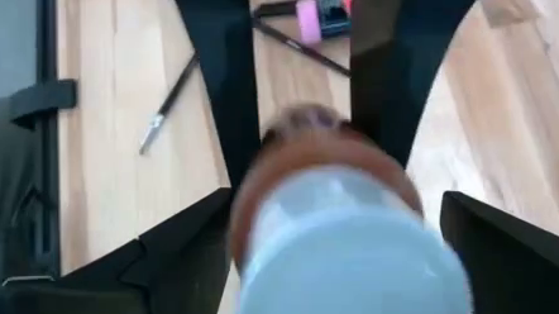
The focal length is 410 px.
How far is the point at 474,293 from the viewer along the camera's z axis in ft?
0.293

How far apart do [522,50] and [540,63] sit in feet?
0.054

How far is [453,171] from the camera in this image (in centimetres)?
29.1

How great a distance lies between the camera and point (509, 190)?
11.05 inches

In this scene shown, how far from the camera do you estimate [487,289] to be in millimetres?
84

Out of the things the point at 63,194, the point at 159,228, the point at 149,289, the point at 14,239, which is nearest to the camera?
the point at 149,289

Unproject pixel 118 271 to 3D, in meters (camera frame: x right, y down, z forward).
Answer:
(-0.025, 0.018, 0.065)

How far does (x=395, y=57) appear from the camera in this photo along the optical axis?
9.1cm

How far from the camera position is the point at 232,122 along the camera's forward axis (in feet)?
0.311

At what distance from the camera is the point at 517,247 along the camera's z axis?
0.073m

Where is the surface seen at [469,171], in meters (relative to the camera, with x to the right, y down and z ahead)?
(0.137, 0.010, 0.289)

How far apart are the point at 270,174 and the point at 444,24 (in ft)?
0.175

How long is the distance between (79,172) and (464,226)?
327 millimetres

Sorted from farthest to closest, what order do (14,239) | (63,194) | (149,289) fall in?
(63,194) → (14,239) → (149,289)

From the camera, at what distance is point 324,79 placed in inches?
12.83

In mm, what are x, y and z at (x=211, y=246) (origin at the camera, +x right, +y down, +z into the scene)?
(-14, 19, 88)

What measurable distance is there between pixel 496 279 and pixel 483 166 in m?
0.232

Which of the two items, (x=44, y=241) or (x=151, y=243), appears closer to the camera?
(x=151, y=243)

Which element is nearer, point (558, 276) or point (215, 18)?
point (558, 276)

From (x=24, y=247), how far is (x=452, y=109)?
34.1 cm

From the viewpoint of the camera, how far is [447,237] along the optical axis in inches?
4.05

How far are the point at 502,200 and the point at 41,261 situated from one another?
13.71 inches
